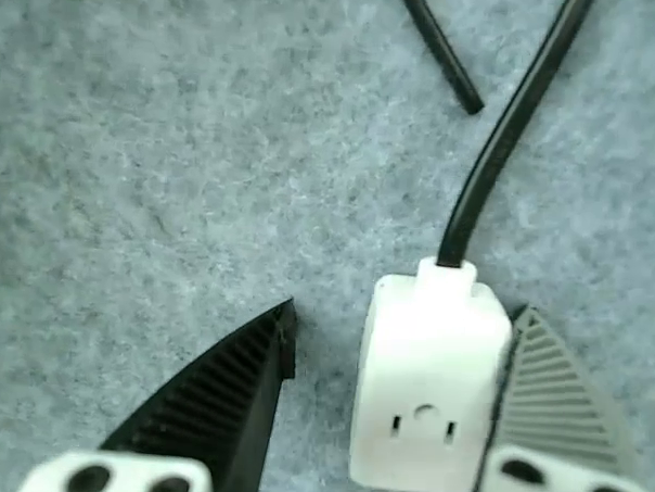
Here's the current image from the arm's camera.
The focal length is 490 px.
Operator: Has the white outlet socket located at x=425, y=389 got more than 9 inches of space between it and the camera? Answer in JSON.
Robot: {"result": false}
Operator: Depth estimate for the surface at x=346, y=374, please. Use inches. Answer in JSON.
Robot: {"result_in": 5.0}
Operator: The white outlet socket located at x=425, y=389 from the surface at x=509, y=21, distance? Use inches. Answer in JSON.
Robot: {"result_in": 2.9}
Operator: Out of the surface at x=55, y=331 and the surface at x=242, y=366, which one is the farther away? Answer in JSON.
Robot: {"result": "surface at x=55, y=331"}
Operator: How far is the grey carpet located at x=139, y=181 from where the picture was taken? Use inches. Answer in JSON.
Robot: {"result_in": 4.3}
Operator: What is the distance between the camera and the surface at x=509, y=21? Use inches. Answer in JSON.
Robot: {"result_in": 3.7}
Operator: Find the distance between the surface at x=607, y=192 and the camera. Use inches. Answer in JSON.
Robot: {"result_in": 4.1}
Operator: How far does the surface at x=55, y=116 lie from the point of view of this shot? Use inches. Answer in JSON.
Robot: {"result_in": 4.2}
